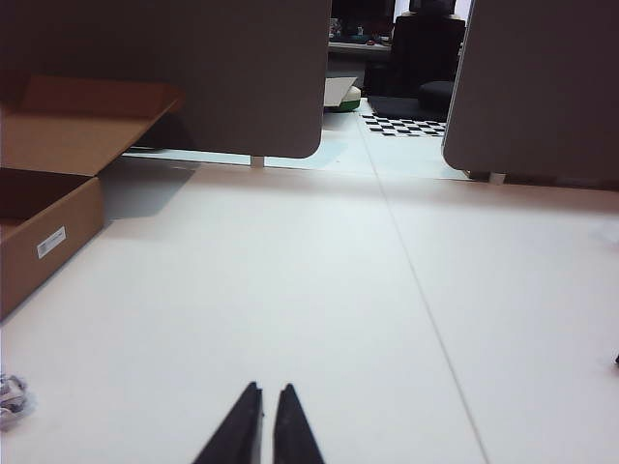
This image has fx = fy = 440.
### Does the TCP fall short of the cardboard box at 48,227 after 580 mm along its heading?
no

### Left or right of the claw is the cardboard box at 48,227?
The answer is left.

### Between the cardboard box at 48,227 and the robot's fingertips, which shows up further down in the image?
The robot's fingertips are further down in the image.

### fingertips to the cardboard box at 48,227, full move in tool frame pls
You'd move 235 mm left, 123 mm down and 272 mm forward.

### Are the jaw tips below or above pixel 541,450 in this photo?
In the photo, the jaw tips are above pixel 541,450.

